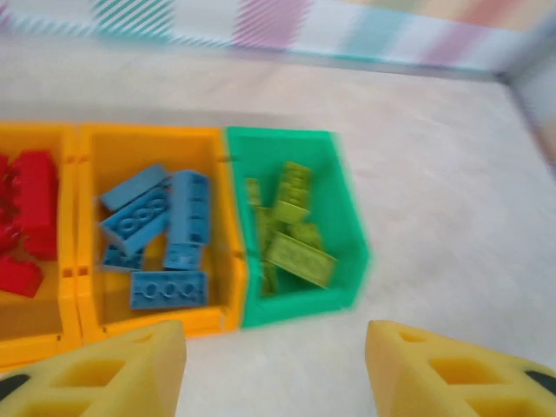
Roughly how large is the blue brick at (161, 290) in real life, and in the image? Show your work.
Actual span ≈ 6.4 cm
Opposite edges: (131, 290), (207, 290)
Apparent span = 207 − 131 = 76 px
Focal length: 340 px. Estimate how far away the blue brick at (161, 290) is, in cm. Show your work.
Depth = focal length × actual span ÷ apparent span = 340 × 6.4 ÷ 76 = 28.6 cm
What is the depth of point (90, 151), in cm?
27.1
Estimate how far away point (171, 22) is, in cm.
43.2
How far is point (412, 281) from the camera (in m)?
0.420
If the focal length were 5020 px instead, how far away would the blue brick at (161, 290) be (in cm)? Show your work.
Depth = focal length × actual span ÷ apparent span = 5020 × 6.4 ÷ 76 = 422.7 cm
